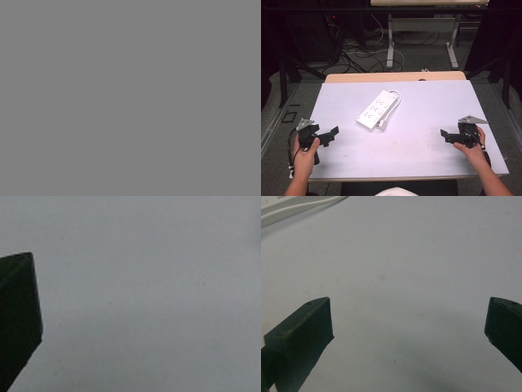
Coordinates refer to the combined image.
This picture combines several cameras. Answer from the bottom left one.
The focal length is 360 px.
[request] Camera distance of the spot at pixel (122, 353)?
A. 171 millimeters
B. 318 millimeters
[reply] A.
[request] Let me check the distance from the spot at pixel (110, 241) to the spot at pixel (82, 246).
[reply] 16 millimeters
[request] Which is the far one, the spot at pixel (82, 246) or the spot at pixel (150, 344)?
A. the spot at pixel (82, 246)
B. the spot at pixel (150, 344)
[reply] A.
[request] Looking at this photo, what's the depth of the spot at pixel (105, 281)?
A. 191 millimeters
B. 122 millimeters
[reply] A.
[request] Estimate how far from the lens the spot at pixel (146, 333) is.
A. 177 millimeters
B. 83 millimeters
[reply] A.
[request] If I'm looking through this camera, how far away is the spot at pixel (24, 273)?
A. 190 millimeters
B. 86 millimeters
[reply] B.
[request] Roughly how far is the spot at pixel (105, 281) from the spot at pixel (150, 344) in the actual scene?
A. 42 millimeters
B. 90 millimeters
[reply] A.
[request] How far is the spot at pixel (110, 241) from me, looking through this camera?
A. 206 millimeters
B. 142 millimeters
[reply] A.
